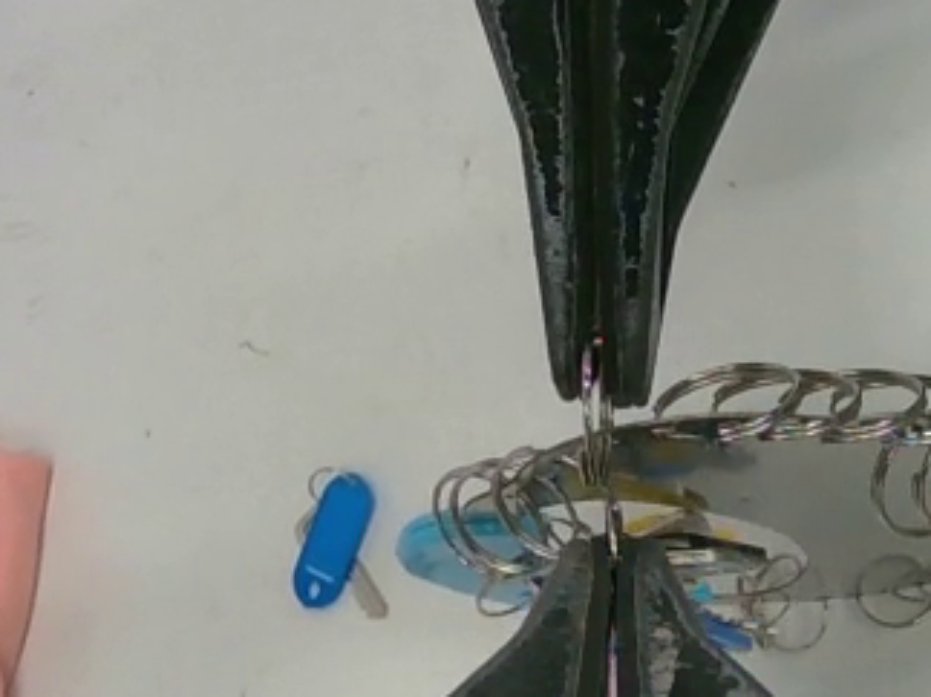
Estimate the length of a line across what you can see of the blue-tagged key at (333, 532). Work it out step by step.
True size ≈ 4.7 cm
Edges: (311, 607), (351, 475)
Apparent size = √((351 - 311)² + (607 - 475)²) = 138 px
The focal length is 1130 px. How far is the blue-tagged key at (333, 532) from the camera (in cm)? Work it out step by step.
Distance = focal length · true size / apparent size = 1130 · 4.7 / 138 = 38.5 cm
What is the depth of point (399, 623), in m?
0.37
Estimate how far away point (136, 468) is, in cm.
44.5
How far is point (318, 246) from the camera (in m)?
0.44
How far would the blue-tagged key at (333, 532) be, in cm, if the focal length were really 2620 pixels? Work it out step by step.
Distance = focal length · true size / apparent size = 2620 · 4.7 / 138 = 89.2 cm
